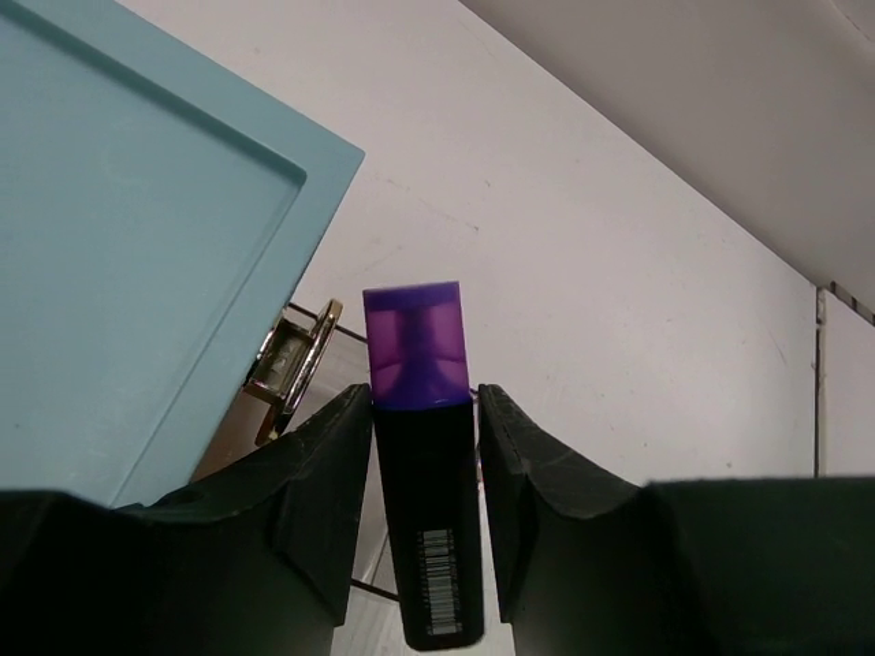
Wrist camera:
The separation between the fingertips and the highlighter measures 14 millimeters.
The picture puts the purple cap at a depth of 137 millimeters.
